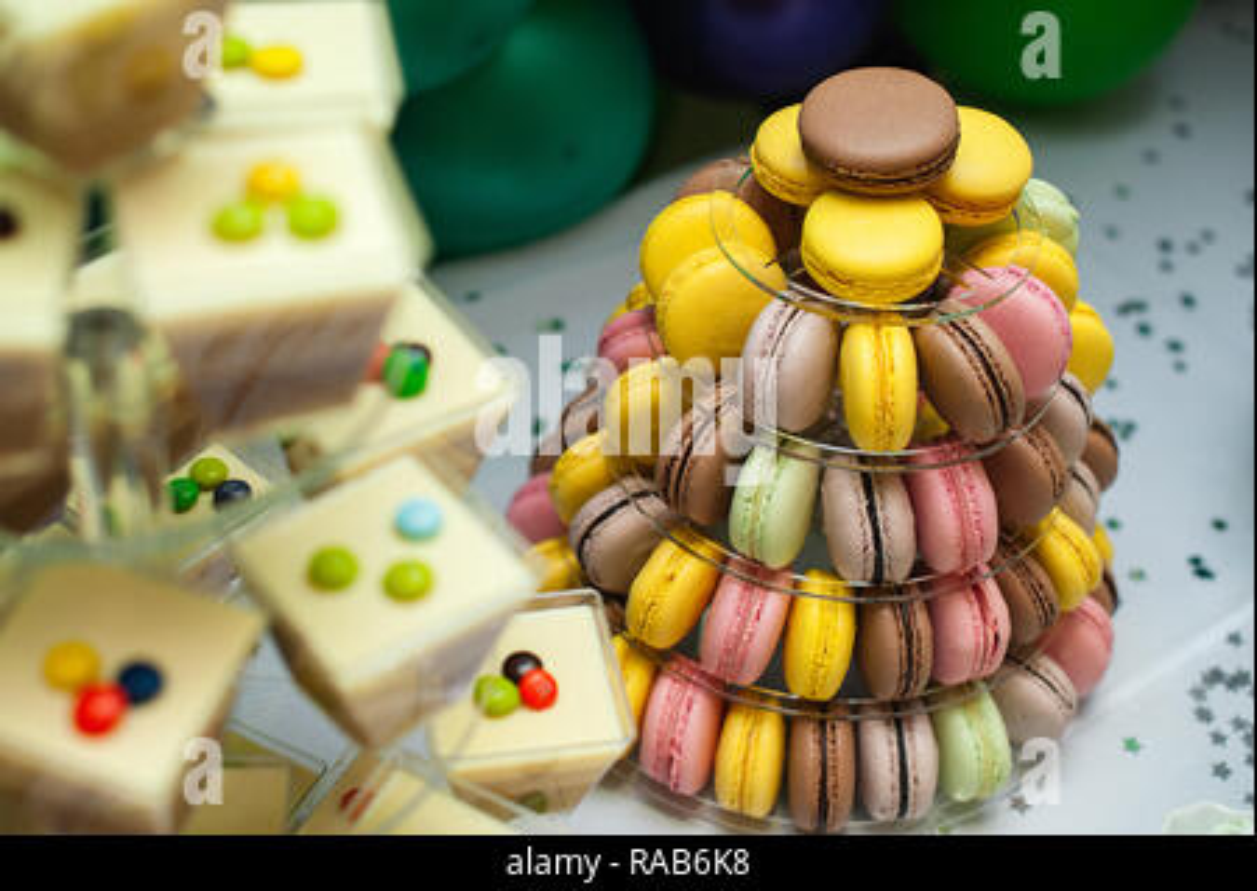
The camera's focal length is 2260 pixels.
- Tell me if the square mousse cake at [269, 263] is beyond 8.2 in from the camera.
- Yes
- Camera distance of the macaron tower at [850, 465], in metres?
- 0.685 m
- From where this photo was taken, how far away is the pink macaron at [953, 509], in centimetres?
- 69.0 cm
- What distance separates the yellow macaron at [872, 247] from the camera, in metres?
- 0.626 m
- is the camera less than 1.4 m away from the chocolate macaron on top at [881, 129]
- Yes
